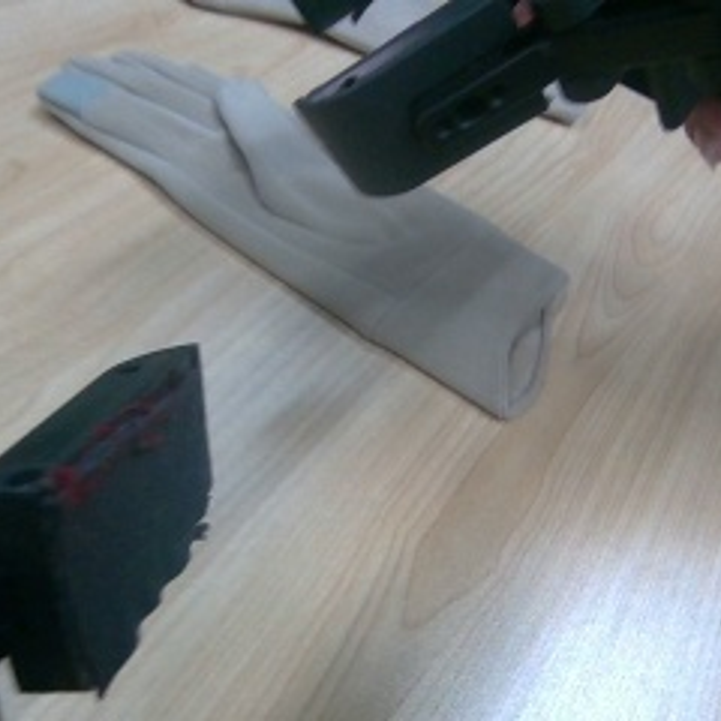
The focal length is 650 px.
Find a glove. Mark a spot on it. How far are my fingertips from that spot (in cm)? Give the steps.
Where the fingertips would meet: pixel (476, 404), depth ≈ 11.4 cm
Glove: pixel (395, 262), depth ≈ 25.3 cm
Forward = object depth − fingertip depth = 25.3 − 11.4 = 13.9 cm
Right of the fingertips ≈ -2.0 cm
Down from the fingertips ≈ -4.6 cm
Straight-line distance = √(forward² + right² + down²) = √(13.9² + (-2.0)² + (-4.6)²) = 14.8 cm
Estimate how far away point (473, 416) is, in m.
0.230
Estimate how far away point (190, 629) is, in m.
0.166
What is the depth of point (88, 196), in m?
0.255
